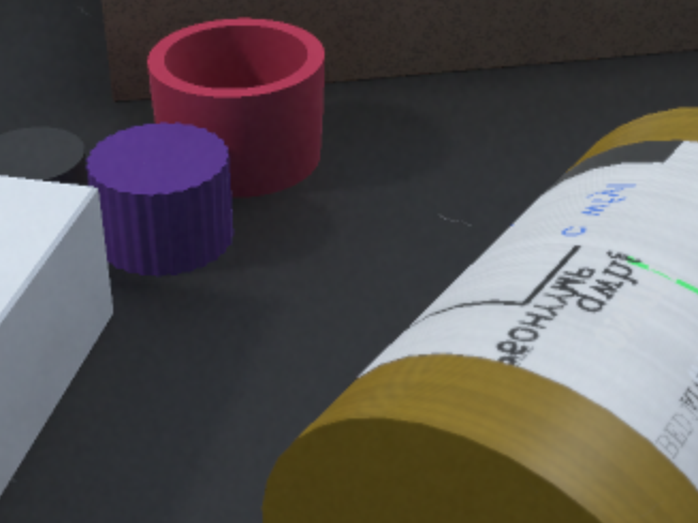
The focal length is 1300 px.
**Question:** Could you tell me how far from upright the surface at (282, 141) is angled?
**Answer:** 3°

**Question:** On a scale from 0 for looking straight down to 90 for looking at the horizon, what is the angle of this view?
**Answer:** 55°

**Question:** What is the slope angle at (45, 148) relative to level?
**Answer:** 0°

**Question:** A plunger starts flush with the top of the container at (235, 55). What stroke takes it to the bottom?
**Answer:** 25 mm

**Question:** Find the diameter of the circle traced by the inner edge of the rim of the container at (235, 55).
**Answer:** 36 mm

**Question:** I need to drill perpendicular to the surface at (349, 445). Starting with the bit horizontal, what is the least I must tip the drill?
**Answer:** 0°

